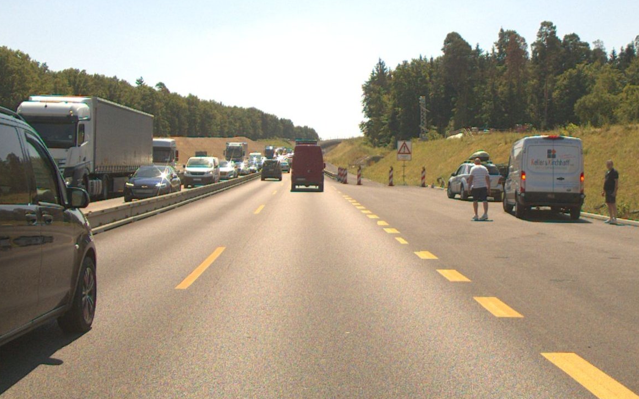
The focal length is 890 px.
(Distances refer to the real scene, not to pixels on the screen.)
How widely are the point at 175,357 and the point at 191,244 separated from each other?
10.4 meters

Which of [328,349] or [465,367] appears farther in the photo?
[328,349]

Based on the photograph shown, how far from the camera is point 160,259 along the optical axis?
14.8m

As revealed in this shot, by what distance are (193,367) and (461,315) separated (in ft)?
11.8

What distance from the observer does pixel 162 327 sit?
8655 millimetres

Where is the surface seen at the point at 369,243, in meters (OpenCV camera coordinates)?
(1.01, 0.86, 18.23)

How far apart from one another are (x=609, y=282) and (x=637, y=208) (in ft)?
58.5

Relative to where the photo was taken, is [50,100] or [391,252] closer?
[391,252]

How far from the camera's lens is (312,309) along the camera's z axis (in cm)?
972

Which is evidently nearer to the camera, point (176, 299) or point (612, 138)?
point (176, 299)

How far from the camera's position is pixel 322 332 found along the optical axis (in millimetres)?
8369

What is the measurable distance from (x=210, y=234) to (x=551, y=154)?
41.6 ft

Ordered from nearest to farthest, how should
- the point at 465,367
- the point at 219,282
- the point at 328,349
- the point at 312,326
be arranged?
the point at 465,367 → the point at 328,349 → the point at 312,326 → the point at 219,282

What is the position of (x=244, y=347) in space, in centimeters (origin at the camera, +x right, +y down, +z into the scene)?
(-65, 122, 776)

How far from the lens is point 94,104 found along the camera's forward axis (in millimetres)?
35163

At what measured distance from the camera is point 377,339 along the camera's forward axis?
8074 millimetres

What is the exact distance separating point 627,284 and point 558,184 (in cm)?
1589

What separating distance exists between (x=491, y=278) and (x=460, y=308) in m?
2.81

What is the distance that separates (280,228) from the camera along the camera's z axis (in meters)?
22.1

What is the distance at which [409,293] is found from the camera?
11.0 meters

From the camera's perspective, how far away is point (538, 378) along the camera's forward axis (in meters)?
6.60

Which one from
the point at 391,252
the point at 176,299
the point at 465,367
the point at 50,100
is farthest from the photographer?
the point at 50,100

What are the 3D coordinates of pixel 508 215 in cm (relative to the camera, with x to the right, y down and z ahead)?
(619, 50, 2904)
